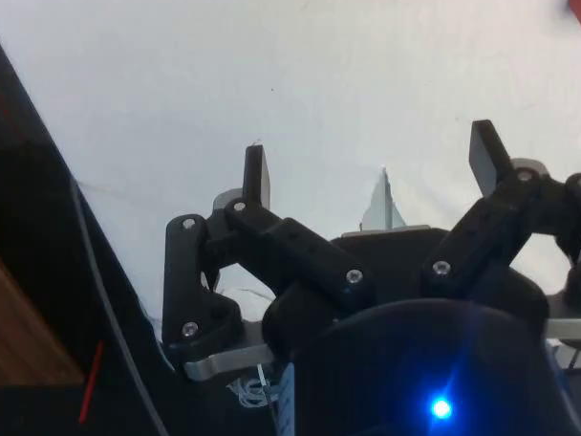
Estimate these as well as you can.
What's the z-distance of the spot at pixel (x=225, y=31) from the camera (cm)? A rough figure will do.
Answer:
about 57 centimetres
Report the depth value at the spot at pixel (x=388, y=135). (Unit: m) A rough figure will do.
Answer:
about 0.65 metres
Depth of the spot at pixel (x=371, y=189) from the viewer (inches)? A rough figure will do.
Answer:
about 28 inches
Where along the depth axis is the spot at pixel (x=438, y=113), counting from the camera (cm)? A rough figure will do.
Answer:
about 63 centimetres
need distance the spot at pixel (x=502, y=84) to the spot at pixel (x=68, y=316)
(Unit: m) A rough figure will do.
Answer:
about 0.89 metres
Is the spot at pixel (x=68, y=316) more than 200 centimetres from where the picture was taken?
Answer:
no
